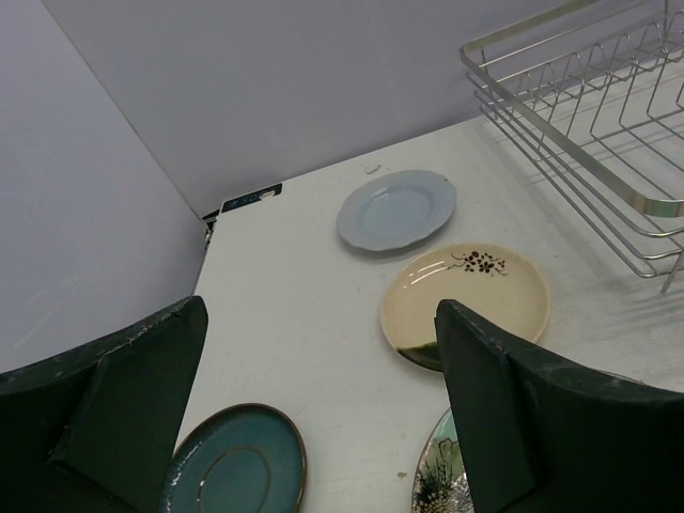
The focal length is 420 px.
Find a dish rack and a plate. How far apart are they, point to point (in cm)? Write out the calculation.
Dish rack: at (592, 111), depth ≈ 54.0 cm
Plate: at (402, 207), depth ≈ 52.7 cm
Difference in the image plane ≈ 28.2 cm
Depth difference = 54.0 - 52.7 = 1.3 cm
Distance = √(difference in the image plane² + depth difference²) = √(28.2² + 1.3²) = 28.2 cm
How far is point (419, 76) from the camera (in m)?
0.60
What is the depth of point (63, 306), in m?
0.42
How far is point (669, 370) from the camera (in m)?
0.30
